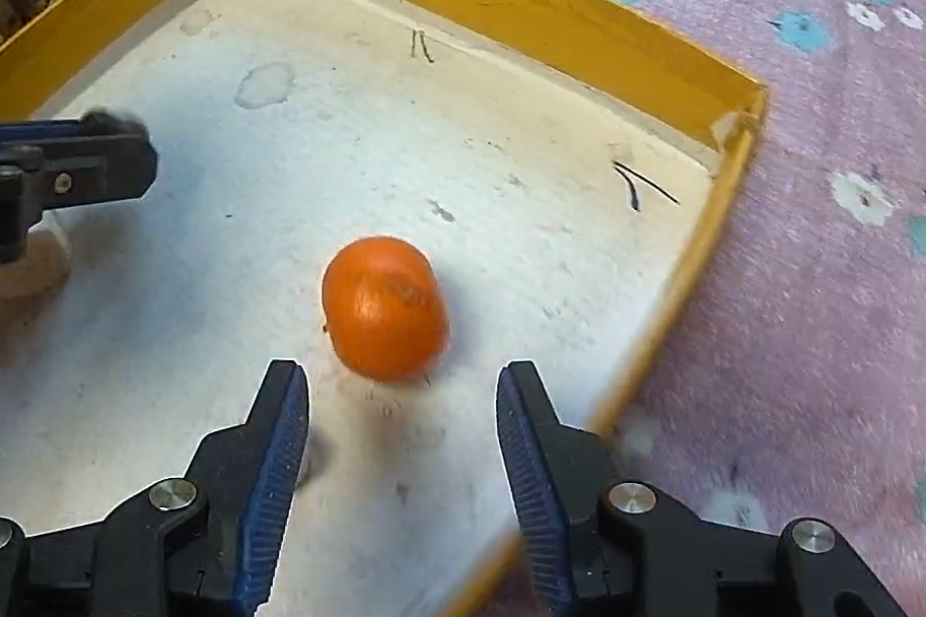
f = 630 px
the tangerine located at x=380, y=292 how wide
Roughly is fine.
3 cm.
